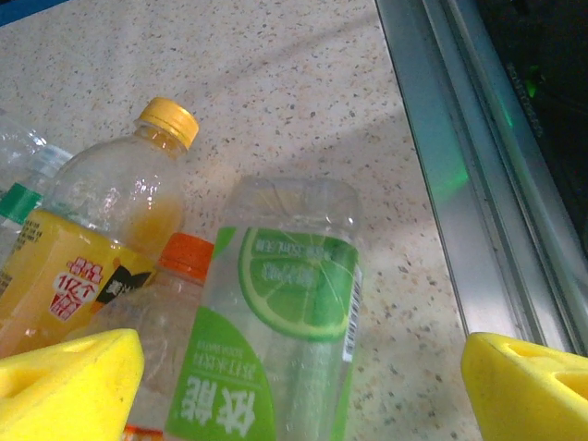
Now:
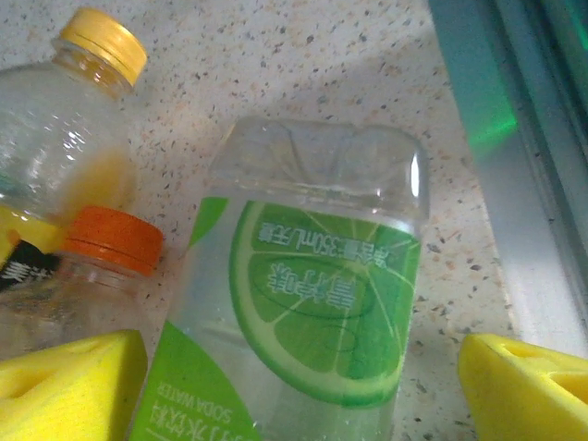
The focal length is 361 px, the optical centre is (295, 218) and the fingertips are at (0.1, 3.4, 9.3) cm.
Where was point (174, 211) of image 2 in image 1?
[210, 240]
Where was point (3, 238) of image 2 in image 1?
[107, 263]
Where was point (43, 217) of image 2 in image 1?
[130, 247]
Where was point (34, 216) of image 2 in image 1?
[125, 247]
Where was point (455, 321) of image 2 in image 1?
[418, 322]
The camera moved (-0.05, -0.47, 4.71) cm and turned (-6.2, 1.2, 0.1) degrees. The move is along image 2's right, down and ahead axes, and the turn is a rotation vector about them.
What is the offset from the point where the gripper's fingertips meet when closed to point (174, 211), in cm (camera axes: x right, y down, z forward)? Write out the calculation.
In image 1: (210, 240)
Lens distortion: small
Without the rotation = (210, 240) rotated by (6.2, -1.2, -0.1) degrees = (202, 201)
Parallax in x = 202 - 174 = 28 px
Pixels from centre = 202 - 295 = -93 px
Depth = (focal length · move right - pixels from centre · move ahead) / parallax = (361 · (-0.05) - (-93) · 4.71) / 28 = (-18.05 - (-438.03)) / 28 = 419.98 / 28 = 15.0 cm
Right of the camera = (x - centre x) · depth / focal length = (174 - 295) · 15.0 / 361 = -5.0 cm
Down from the camera = (y - centre y) · depth / focal length = (211 - 218) · 15.0 / 361 = -0.3 cm
From the fingertips = (right, down, depth) - fingertips = (-5.0, -0.3, 15.0) - (0.1, 3.4, 9.3) = (-5.1, -3.7, 5.7) cm
If I closed now, would that point be between the fingertips? no
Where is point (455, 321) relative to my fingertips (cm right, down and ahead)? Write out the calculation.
In image 1: (418, 322)
Lens distortion: small
Without the rotation = (418, 322) rotated by (6.2, -1.2, -0.1) degrees = (407, 280)
Parallax in x = 407 - 455 = -48 px
Pixels from centre = 407 - 295 = 112 px
Depth = (focal length · move right - pixels from centre · move ahead) / parallax = (361 · (-0.05) - 112 · 4.71) / (-48) = (-18.05 - 527.52) / (-48) = -545.57 / (-48) = 11.4 cm
Right of the camera = (x - centre x) · depth / focal length = (455 - 295) · 11.4 / 361 = 5.1 cm
Down from the camera = (y - centre y) · depth / focal length = (321 - 218) · 11.4 / 361 = 3.3 cm
From the fingertips = (right, down, depth) - fingertips = (5.1, 3.3, 11.4) - (0.1, 3.4, 9.3) = (5.0, -0.1, 2.1) cm
If I closed now, would that point be between the fingertips? no
